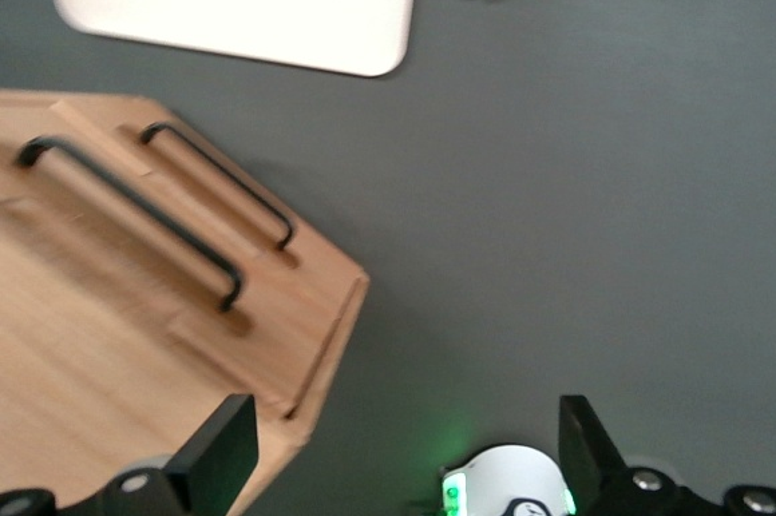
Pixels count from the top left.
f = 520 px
Question: How far does the TCP still need to travel forward to reach the level of the thin dark bar handle at (28, 154)?
[1] 18.9 centimetres [2] 53.6 centimetres [3] 31.8 centimetres [4] 11.2 centimetres
Answer: 1

Question: What's the lateral misalignment of the thin dark bar handle at (28, 154) relative to the jaws?
[1] right by 25.6 centimetres [2] left by 25.6 centimetres
Answer: 2

Question: In the image, to point at the thin dark bar handle at (28, 154), up or down for the end effector?
[1] down [2] up
Answer: 2

